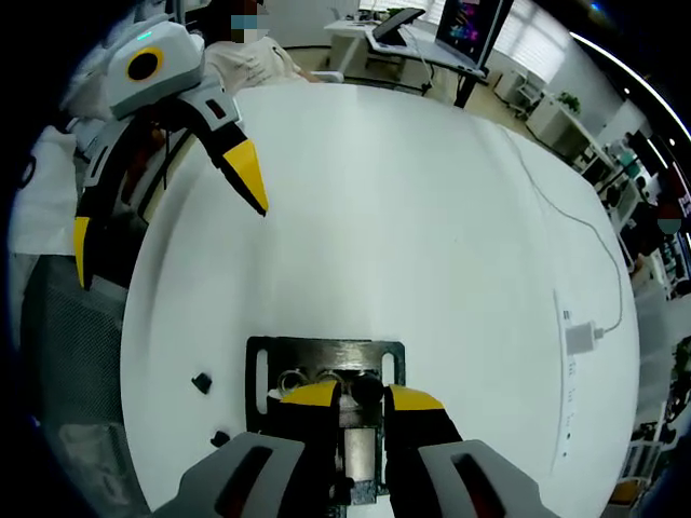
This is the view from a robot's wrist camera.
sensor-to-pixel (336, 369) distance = 6 inches
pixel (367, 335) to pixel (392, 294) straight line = 2 inches
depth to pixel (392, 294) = 8 inches
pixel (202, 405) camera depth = 6 inches
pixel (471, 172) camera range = 12 inches
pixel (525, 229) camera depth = 11 inches
